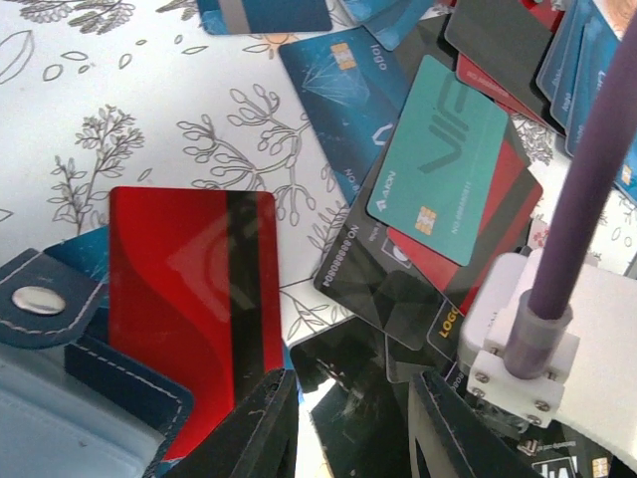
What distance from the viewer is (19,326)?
0.09 metres

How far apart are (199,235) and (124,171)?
0.101 feet

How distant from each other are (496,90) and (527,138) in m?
0.03

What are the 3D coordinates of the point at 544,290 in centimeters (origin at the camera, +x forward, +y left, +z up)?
(7.7, -4.2, -1.0)

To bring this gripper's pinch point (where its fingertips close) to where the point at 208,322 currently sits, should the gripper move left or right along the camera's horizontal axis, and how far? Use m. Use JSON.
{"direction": "left", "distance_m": 0.044}

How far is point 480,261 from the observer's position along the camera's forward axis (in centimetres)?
19.1

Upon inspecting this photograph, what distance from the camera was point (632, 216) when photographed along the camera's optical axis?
243 millimetres

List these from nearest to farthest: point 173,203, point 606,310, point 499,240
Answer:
point 606,310, point 173,203, point 499,240

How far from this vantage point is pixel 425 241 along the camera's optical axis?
0.594 feet

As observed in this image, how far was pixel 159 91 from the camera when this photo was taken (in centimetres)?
14.9

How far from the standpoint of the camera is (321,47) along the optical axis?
0.576 ft

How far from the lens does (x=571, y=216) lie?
0.225 ft

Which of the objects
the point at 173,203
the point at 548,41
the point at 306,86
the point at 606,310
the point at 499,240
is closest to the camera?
the point at 606,310

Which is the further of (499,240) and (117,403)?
(499,240)

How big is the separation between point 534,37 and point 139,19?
0.20m

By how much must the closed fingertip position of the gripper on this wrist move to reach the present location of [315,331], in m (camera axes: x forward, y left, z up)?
(0.065, 0.009, 0.000)

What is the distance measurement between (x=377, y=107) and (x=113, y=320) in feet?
0.42

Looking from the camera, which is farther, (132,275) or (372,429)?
(372,429)

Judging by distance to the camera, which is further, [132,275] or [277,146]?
[277,146]

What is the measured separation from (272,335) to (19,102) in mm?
106

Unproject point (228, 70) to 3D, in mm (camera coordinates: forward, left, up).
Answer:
(160, 33, 62)

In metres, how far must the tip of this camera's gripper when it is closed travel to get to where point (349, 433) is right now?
0.07

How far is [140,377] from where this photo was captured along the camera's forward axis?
0.430 feet

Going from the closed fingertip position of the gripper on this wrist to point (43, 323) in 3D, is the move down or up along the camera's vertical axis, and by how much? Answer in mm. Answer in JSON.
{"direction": "up", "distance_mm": 17}

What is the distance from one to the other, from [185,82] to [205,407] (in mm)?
110

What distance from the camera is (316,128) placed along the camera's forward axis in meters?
0.17

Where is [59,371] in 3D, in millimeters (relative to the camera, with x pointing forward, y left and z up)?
(119, 69, -35)
